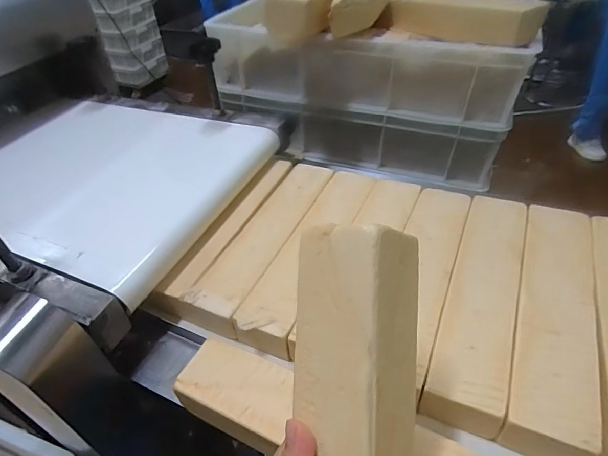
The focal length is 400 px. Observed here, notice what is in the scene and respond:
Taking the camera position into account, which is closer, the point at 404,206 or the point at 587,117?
the point at 404,206

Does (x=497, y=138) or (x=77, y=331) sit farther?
(x=497, y=138)

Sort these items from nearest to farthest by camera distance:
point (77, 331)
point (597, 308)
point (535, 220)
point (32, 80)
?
point (77, 331) → point (597, 308) → point (535, 220) → point (32, 80)

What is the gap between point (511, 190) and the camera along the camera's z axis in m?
2.091

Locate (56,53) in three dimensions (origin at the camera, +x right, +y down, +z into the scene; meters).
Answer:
(-0.585, -0.410, 0.917)

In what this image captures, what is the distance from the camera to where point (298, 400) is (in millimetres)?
256

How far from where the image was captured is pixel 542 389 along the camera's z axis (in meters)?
0.404

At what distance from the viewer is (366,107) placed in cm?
85.1

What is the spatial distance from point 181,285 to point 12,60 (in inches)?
29.29

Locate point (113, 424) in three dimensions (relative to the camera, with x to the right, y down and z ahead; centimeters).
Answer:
(-25.4, 26.2, 49.9)

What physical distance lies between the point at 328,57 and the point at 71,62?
1.973 feet

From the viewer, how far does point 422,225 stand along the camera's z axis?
0.608 m

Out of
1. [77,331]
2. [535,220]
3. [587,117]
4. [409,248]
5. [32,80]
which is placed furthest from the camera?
[587,117]

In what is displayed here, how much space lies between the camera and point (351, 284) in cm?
24.7

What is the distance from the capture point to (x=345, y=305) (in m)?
0.247

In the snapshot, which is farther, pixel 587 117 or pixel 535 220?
pixel 587 117

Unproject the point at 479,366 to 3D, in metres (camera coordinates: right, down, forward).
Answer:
(0.185, 0.147, 0.427)

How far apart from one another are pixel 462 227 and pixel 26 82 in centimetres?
116.0

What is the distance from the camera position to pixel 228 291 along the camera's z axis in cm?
53.0

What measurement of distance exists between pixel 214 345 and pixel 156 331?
12.6cm

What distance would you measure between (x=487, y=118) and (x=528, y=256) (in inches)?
13.73

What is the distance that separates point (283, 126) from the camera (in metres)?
0.777

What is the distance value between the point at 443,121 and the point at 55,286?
73.9cm
